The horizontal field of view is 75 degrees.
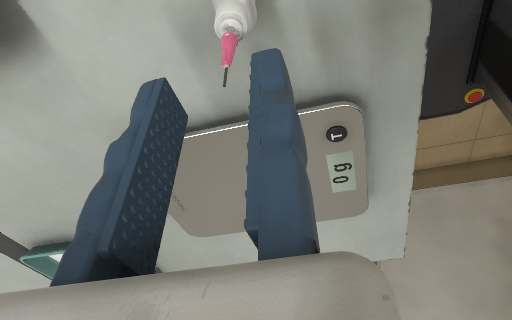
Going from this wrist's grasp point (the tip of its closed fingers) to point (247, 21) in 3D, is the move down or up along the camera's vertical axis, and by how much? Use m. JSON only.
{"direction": "up", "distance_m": 0.036}

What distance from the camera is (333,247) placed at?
0.48 m

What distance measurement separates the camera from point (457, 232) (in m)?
1.29

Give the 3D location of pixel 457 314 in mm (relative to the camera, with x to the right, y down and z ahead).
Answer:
(672, 515, 1118)

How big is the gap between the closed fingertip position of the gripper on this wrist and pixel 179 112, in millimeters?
35

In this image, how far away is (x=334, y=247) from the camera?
47.8 cm

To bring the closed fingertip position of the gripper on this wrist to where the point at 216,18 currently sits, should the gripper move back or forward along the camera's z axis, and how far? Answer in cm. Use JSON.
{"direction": "forward", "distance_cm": 3.1}

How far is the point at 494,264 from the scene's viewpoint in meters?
1.19

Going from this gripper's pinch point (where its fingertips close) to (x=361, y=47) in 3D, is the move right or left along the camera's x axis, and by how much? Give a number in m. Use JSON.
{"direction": "right", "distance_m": 0.077}

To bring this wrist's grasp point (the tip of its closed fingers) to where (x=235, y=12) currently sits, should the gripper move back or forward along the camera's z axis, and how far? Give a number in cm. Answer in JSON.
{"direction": "forward", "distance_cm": 2.8}

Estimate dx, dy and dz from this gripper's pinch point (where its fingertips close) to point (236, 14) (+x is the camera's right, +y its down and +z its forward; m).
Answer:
(-0.010, -0.037, 0.028)

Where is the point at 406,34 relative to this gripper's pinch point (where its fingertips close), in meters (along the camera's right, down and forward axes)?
(0.106, -0.056, 0.105)

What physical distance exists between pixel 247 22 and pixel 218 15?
0.01 metres

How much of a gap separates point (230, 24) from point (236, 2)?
0.048ft

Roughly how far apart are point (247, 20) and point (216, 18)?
1.5cm

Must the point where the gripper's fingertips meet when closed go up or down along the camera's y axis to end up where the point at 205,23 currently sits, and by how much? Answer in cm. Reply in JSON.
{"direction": "up", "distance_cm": 6.2}

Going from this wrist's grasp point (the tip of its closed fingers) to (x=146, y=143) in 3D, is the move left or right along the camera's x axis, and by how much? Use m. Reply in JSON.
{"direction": "left", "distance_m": 0.036}

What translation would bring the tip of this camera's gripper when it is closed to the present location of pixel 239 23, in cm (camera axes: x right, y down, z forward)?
(-0.9, -3.3, 2.9)

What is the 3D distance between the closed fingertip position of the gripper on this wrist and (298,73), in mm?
139

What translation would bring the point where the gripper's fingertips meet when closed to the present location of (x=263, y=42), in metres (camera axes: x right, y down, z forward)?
(0.005, -0.053, 0.111)
